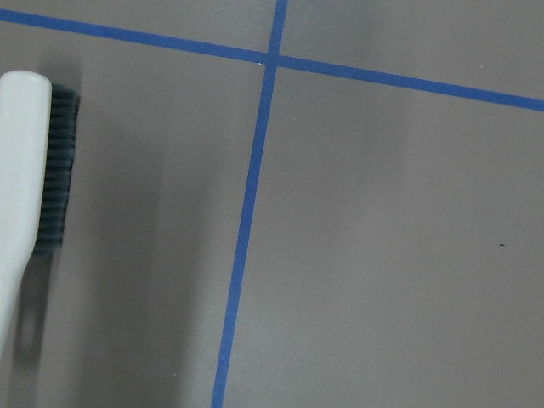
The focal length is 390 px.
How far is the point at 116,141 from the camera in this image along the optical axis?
0.34 m

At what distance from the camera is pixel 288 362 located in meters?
0.35

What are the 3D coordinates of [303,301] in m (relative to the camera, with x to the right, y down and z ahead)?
(0.027, 0.087, 0.348)

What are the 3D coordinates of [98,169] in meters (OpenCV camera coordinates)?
(-0.153, -0.029, 0.343)

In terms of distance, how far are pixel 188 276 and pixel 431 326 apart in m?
0.22

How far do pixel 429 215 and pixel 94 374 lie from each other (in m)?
0.33

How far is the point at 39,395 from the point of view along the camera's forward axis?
1.121 feet

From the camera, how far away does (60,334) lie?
342mm

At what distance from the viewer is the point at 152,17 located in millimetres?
345

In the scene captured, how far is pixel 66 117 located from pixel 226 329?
0.757 ft

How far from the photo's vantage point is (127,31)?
344 mm

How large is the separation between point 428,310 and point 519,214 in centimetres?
11.9

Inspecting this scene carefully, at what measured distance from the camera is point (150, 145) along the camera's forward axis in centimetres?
34.5

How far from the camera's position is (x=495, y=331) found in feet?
1.16

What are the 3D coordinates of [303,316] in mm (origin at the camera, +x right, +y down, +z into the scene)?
(27, 101, 348)

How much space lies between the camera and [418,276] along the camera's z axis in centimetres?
35.1

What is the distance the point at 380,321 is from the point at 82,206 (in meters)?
0.28

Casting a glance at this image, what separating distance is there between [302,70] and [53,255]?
272mm
